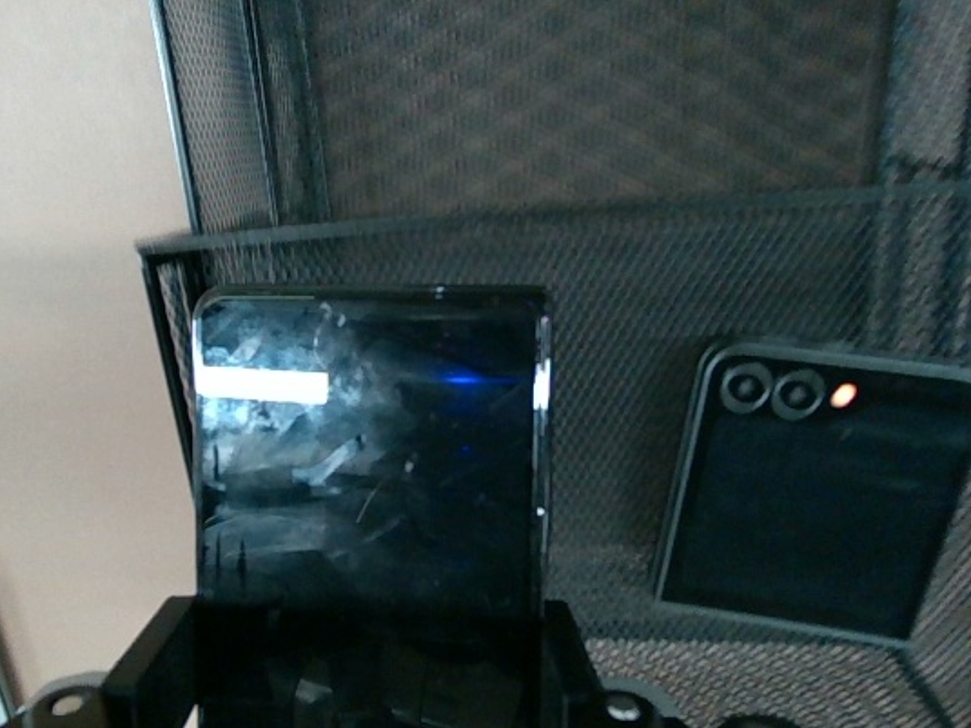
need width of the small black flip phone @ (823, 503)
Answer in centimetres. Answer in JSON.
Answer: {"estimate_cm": 7.3}
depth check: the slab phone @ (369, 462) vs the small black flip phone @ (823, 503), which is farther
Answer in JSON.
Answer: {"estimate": "small black flip phone"}
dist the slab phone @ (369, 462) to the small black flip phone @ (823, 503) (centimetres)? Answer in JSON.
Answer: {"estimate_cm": 13.2}
